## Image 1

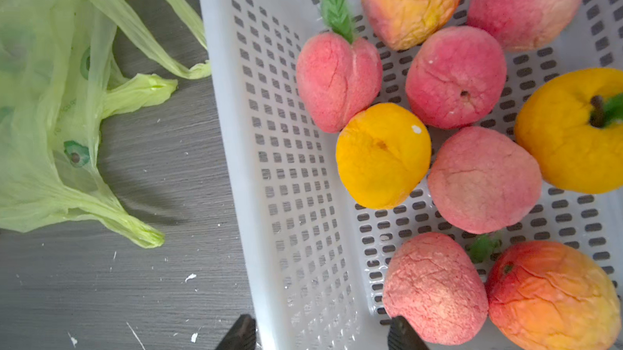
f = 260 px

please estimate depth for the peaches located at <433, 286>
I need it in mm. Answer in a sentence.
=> The camera depth at the peaches located at <433, 286> is 158 millimetres.
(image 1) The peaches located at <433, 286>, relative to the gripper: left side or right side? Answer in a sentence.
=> To grasp the peaches located at <433, 286>, the jaws have to slide right.
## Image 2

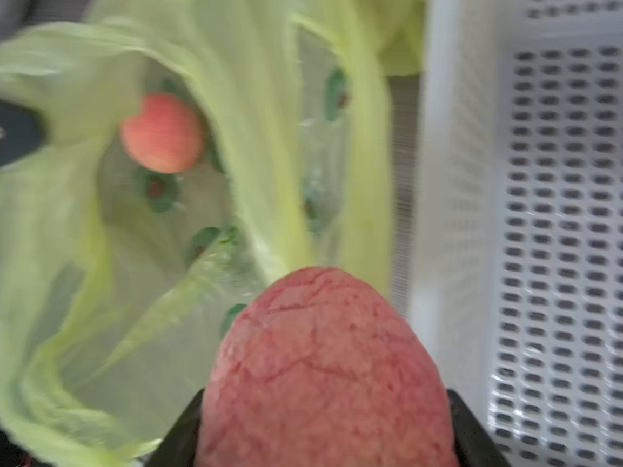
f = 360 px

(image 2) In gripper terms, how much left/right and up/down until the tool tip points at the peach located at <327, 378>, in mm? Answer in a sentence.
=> To center the peach located at <327, 378> on the tool axis, the gripper moves 2 millimetres to the left and 29 millimetres up.
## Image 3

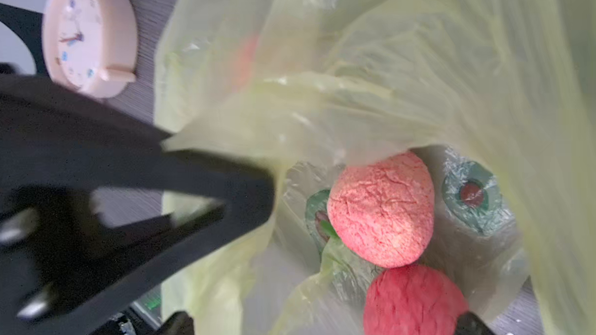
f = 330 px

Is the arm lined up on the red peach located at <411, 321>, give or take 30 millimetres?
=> no
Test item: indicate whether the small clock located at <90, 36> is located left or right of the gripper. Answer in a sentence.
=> For alignment with the small clock located at <90, 36>, the direction of travel is left.
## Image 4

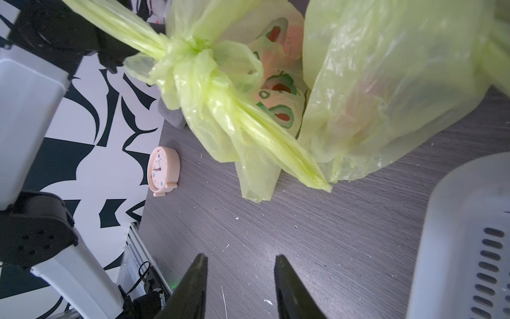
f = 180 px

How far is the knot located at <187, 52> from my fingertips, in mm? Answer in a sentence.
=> The gap between the jaw tips and the knot located at <187, 52> is about 137 millimetres.
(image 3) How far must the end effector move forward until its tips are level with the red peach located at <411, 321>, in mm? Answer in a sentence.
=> Counting only the direction the gripper points, the red peach located at <411, 321> is ahead of the jaw tips by 49 millimetres.
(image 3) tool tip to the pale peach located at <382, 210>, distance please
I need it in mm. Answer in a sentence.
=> Distance from the claw tips to the pale peach located at <382, 210> is estimated at 82 millimetres.
